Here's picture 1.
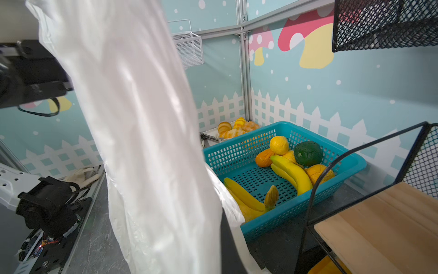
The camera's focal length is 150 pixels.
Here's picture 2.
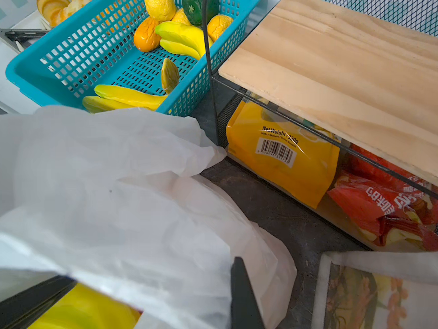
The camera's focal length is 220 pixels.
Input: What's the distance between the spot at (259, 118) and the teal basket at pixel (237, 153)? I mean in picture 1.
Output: That's roughly 356 mm.
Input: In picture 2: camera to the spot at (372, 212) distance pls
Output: It's 188 mm away.
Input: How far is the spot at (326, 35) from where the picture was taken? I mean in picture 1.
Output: I'd say 406 mm.
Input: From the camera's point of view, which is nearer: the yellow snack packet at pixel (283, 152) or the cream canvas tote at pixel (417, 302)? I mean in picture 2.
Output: Closer: the cream canvas tote
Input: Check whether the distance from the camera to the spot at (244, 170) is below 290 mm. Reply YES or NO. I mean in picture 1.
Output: NO
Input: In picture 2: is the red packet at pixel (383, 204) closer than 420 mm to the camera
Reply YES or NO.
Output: YES
